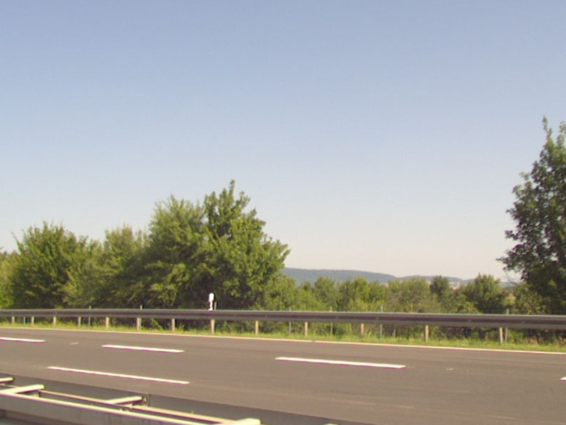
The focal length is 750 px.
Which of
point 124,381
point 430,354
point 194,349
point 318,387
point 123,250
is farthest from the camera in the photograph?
point 123,250

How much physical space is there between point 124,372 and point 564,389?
7.72 metres

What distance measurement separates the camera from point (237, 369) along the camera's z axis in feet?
45.8

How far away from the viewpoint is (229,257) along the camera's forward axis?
29.1 m

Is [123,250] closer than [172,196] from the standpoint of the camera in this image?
No

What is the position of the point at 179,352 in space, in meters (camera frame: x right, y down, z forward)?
(-2.46, 3.20, 17.29)

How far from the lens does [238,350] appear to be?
17371 millimetres

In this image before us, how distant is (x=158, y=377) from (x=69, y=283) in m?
28.8

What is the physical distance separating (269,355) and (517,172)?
1014cm

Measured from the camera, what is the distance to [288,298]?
2909 centimetres

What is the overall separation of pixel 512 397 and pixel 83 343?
528 inches

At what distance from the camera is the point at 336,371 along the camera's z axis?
44.0 feet

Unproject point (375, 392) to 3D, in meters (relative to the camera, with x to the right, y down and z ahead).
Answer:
(1.35, 2.58, 10.86)

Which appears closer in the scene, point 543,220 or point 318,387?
point 318,387

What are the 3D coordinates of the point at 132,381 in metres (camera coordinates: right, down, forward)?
(-2.55, 2.79, 12.42)

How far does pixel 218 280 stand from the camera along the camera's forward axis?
2963cm

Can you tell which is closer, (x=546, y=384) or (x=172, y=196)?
(x=546, y=384)

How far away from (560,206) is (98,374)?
13335mm

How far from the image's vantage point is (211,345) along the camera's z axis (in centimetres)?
1880

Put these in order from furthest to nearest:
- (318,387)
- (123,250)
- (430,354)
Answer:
(123,250) → (430,354) → (318,387)

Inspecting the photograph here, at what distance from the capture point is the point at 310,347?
17.8 m

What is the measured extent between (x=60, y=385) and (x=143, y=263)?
24.7 metres

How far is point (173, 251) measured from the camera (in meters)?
31.5
